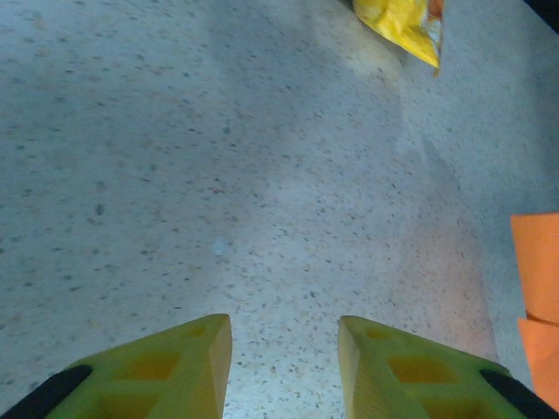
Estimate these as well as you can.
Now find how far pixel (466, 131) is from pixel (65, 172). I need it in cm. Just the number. 38.1
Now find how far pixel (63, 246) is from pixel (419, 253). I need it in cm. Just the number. 26.1
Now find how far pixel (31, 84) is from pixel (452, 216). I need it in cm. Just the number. 34.0
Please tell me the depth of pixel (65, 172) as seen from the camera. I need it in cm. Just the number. 15.7
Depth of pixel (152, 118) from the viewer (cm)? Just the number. 18.3
